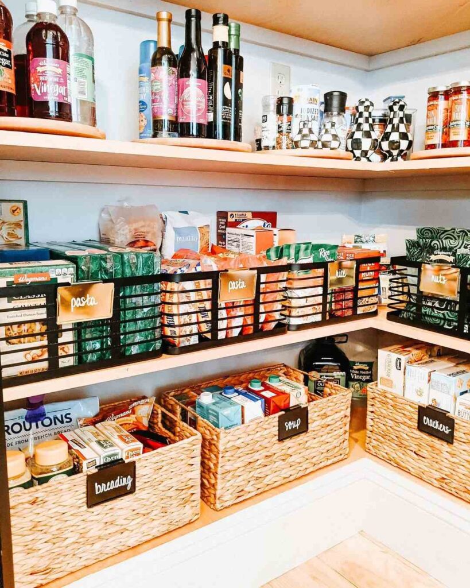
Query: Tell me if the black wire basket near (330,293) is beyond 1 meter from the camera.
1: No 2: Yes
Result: 2
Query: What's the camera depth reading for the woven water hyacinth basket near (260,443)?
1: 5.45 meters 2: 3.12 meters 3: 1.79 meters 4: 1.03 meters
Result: 3
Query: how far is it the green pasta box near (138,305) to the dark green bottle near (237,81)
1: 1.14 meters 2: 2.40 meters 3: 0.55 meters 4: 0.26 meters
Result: 3
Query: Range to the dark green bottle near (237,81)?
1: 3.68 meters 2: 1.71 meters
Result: 2
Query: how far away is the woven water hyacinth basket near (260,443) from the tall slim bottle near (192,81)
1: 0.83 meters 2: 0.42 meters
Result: 1
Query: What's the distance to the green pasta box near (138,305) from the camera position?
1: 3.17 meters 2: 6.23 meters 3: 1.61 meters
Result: 3
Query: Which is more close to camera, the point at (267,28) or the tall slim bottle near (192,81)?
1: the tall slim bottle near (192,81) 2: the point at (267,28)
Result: 1
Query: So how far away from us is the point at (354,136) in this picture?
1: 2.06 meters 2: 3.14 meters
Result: 1
